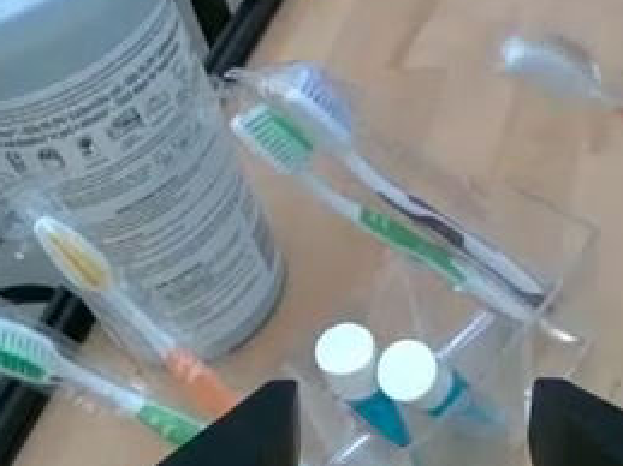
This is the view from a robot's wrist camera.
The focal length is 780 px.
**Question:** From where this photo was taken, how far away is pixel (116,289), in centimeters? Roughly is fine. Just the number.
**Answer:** 27

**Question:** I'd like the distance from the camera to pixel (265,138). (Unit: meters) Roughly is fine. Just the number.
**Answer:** 0.28

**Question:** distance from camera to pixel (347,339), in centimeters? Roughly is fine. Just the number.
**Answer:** 28

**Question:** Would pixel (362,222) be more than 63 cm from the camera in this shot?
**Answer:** no

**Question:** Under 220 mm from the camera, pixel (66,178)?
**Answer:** no

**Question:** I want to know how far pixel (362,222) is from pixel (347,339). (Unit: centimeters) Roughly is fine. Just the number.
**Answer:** 5

